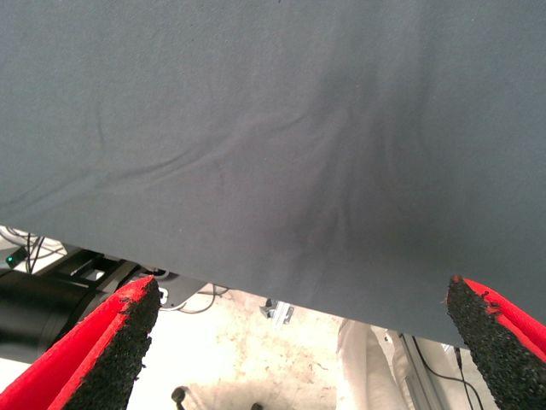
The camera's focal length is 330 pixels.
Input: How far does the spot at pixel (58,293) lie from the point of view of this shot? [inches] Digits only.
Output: 19.2
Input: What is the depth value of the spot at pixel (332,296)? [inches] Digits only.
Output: 9.8
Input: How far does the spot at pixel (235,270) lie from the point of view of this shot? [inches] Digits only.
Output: 9.5
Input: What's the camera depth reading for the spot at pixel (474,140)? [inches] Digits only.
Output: 7.7
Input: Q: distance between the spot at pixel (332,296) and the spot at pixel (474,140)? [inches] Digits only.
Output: 5.6
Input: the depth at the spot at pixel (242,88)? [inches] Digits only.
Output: 7.3
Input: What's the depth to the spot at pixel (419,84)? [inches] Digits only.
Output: 7.2
